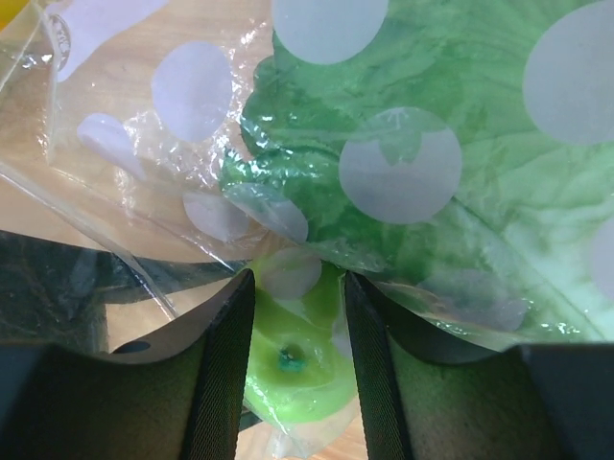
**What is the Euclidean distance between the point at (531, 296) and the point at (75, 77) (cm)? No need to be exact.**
27

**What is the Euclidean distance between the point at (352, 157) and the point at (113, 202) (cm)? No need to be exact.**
18

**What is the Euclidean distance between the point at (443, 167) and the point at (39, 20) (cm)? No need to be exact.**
23

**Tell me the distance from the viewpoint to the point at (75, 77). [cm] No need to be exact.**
23

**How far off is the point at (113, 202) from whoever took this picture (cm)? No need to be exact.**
25

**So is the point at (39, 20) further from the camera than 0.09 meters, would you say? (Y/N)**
Y

